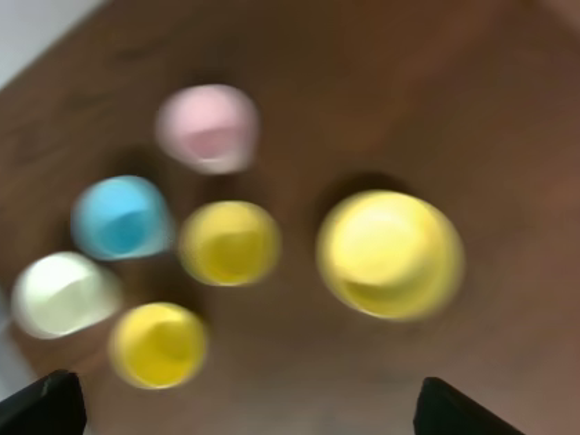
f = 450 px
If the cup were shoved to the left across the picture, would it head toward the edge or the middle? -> The edge
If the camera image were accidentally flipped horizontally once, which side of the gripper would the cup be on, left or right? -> Right
